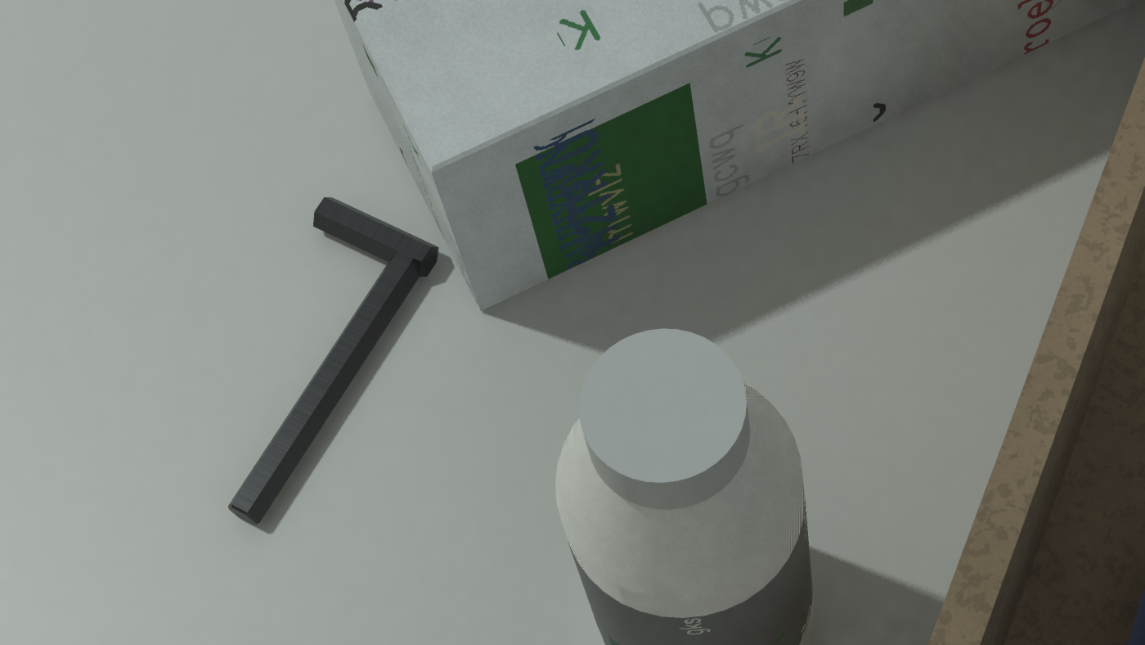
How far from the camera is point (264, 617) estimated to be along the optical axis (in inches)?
20.47

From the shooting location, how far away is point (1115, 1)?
55.8 cm

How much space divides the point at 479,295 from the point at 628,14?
0.08 metres

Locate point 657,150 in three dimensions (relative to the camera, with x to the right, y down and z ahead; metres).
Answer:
(0.020, -0.040, 0.521)

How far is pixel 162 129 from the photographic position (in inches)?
22.92

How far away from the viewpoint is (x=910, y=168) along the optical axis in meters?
0.55

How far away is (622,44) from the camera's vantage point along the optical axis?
19.46 inches

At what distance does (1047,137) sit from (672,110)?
101mm

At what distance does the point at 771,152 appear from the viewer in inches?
21.46

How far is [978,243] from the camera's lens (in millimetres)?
540

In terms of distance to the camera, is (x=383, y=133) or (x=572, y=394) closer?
(x=572, y=394)

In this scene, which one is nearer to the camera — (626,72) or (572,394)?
(626,72)

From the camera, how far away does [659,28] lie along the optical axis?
495 mm

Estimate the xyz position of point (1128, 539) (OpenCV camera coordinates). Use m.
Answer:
(0.123, 0.048, 0.500)

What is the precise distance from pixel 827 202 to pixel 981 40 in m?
0.05

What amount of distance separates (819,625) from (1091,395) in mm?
81

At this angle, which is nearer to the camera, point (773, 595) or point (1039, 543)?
point (773, 595)

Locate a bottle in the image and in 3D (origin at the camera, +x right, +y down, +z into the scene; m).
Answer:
[684, 500], at (0.020, 0.032, 0.405)
